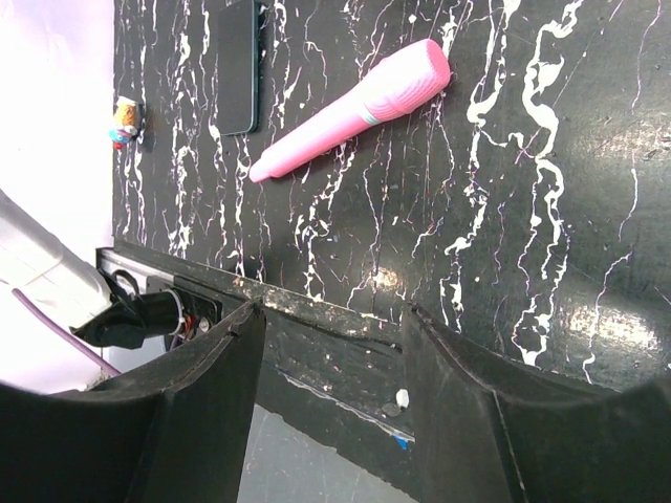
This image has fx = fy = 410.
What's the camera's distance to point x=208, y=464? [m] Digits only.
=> 0.084
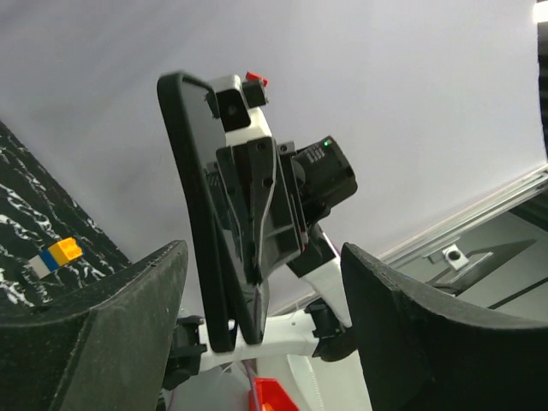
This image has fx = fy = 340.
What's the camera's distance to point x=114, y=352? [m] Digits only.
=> 0.083
